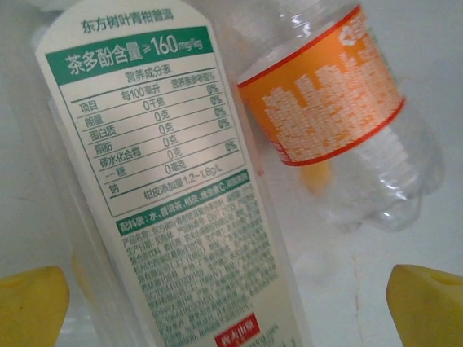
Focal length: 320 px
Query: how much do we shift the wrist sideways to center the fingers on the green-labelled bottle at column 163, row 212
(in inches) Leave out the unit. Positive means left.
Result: 0.6
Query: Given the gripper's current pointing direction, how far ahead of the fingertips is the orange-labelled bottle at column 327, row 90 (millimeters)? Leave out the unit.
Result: 42
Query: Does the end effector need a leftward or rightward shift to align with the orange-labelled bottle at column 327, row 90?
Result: right
